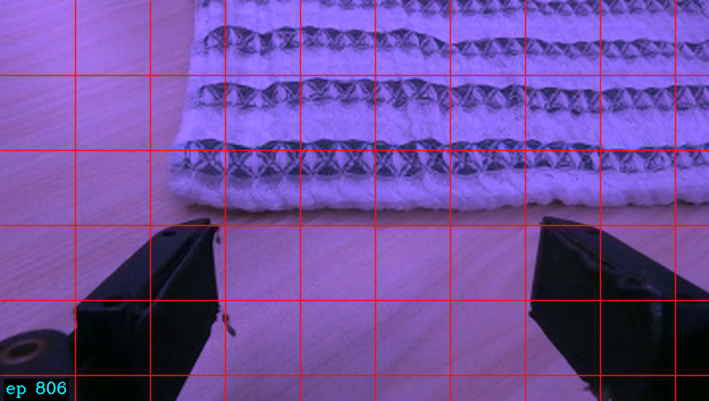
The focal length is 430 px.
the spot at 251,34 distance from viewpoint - 18.7 cm.
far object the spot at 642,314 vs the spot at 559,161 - The spot at 559,161.
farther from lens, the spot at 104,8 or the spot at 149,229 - The spot at 104,8.
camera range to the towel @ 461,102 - 17.4 cm.
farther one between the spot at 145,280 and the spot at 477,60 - The spot at 477,60.
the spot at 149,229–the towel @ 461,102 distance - 12.5 cm.
